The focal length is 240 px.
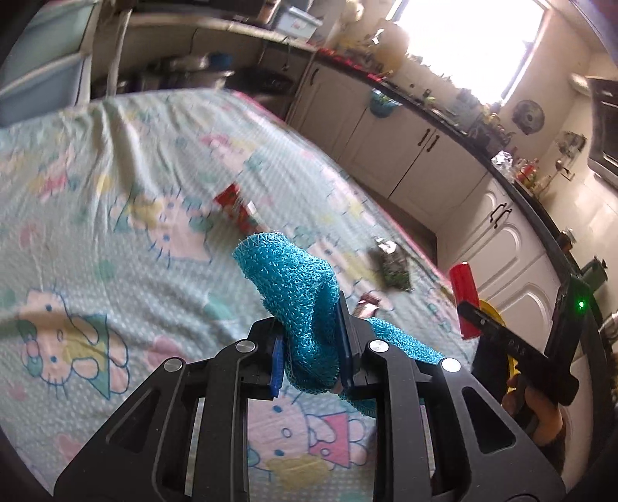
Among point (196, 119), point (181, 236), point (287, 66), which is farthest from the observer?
point (287, 66)

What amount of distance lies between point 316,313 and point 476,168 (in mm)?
1501

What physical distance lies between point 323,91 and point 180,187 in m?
1.35

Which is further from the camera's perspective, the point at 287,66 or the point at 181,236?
the point at 287,66

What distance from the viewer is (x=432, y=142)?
1.16 metres

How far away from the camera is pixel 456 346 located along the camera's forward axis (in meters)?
0.25

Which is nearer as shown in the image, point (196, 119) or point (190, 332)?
point (190, 332)

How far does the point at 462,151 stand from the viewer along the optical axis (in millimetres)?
1096

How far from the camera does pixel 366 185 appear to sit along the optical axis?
151.2 cm

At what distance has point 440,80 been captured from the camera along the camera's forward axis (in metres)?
1.28

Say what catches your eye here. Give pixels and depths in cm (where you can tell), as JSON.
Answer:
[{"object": "cartoon-print sheet", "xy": [116, 162], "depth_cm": 21.8}, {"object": "bunched turquoise mesh cloth", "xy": [294, 267]}]

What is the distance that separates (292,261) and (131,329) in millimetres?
140

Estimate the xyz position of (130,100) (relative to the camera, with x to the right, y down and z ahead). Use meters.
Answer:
(-0.370, -0.301, 0.318)

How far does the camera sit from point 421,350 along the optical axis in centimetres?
9.9

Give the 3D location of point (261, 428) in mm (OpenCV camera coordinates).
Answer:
(-33, 129, 128)

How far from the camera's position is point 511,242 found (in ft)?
2.22

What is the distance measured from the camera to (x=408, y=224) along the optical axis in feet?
5.02

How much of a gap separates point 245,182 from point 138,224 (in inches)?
5.57
